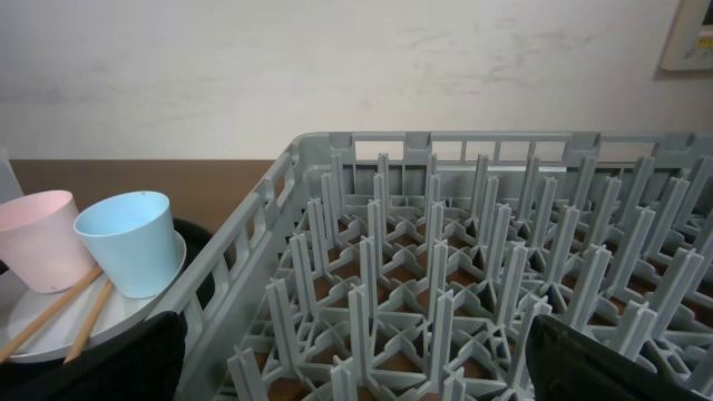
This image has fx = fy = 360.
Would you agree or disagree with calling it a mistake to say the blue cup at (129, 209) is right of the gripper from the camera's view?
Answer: agree
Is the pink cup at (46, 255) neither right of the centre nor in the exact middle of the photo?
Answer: yes
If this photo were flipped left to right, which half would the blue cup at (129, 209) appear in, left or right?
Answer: right
